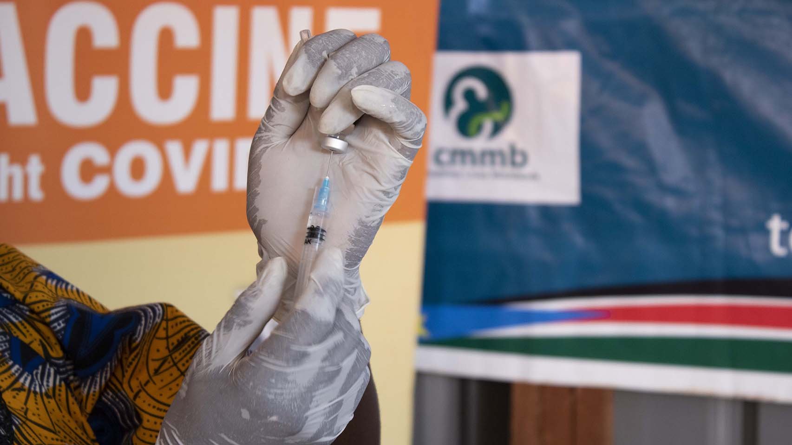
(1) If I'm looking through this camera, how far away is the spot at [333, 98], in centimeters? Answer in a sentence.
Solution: The estimated depth of the spot at [333, 98] from the camera is 54.4 centimeters.
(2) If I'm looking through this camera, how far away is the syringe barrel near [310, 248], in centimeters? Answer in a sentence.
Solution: The estimated depth of the syringe barrel near [310, 248] from the camera is 54.1 centimeters.
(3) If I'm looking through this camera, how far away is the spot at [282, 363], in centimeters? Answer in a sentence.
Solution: The estimated depth of the spot at [282, 363] from the camera is 49.3 centimeters.
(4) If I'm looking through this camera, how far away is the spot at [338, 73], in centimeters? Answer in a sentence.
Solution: The estimated depth of the spot at [338, 73] from the camera is 54.1 centimeters.
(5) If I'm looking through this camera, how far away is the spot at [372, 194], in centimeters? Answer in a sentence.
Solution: The estimated depth of the spot at [372, 194] from the camera is 56.0 centimeters.
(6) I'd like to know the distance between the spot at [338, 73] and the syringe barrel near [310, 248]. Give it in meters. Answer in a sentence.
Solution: distance from the spot at [338, 73] to the syringe barrel near [310, 248] is roughly 0.091 meters
